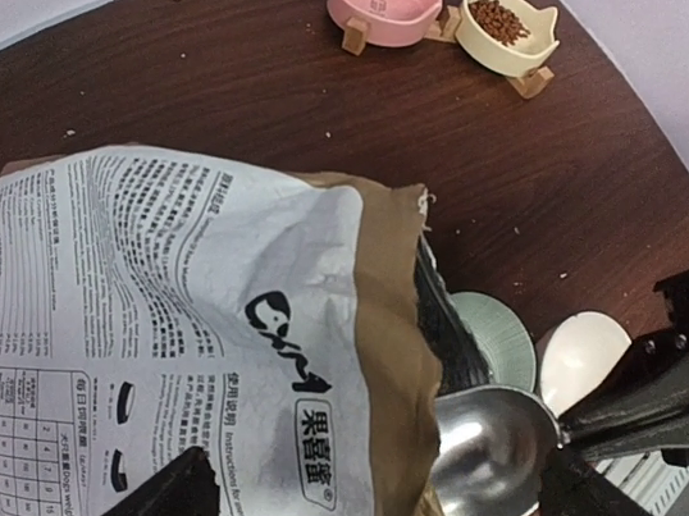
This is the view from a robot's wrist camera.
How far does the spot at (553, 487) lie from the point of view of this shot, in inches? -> 3.3 in.
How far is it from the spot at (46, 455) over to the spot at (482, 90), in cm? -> 51.4 cm.
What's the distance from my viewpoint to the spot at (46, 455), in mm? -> 160 mm.
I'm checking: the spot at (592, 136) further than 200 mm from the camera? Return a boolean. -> True
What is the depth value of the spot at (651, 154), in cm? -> 50.1 cm.
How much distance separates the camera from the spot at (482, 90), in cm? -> 45.7 cm.
